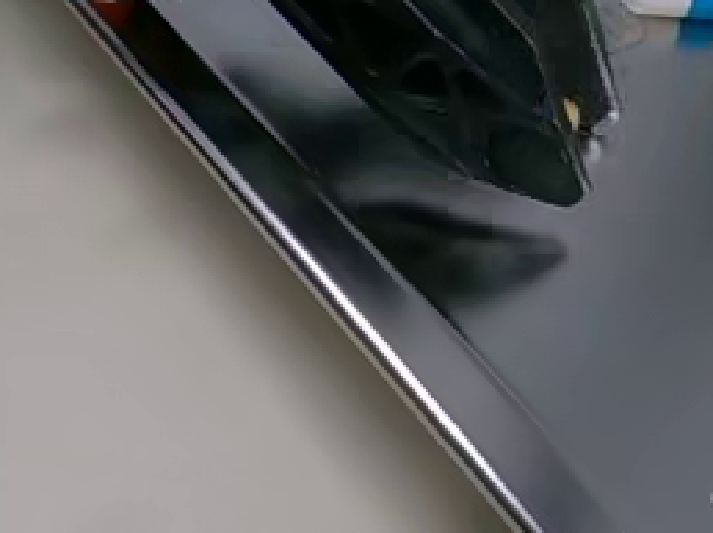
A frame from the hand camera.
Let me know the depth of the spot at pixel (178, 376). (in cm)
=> Roughly 16.0cm from the viewpoint.
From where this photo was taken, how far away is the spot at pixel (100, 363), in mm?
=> Roughly 160mm.
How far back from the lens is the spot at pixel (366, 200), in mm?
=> The depth is 192mm.
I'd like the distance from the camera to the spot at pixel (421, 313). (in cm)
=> I'd say 15.4cm.
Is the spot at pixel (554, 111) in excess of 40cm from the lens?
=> No.
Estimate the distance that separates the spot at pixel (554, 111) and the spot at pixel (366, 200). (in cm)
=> 3.6cm
